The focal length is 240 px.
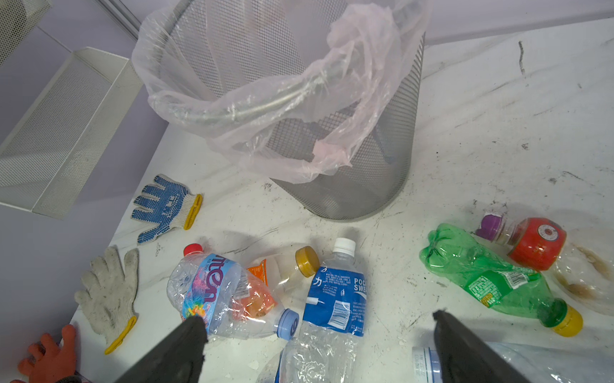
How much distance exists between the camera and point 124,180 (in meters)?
0.661

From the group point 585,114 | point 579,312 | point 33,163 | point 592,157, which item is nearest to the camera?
point 579,312

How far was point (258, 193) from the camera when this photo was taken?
488 millimetres

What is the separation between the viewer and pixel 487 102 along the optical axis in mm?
379

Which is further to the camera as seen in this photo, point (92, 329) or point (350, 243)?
point (92, 329)

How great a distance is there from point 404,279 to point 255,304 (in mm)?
204

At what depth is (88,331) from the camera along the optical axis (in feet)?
1.700

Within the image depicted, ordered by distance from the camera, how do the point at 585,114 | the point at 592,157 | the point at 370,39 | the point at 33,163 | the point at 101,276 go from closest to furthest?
the point at 370,39, the point at 592,157, the point at 585,114, the point at 33,163, the point at 101,276

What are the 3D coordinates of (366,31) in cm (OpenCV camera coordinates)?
(3.1, -7.8, 12.4)

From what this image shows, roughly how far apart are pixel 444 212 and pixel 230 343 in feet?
1.249

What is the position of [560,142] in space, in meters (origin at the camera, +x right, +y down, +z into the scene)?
(0.352, -0.064, 0.318)

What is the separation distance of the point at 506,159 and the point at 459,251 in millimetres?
181

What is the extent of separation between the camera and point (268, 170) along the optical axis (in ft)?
0.604

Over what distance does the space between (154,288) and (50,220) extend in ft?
0.938

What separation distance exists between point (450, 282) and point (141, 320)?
0.544 meters

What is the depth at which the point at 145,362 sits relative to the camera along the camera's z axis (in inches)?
2.82

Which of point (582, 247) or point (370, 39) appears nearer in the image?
point (370, 39)

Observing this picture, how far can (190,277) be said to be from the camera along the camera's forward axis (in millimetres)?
352

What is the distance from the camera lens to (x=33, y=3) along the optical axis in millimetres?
410

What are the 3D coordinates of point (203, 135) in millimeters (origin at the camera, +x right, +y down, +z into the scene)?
(-72, -37, 171)

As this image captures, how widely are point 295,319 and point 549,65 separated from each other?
526 millimetres

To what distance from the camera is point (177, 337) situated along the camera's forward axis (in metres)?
0.082

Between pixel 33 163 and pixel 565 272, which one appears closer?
pixel 565 272
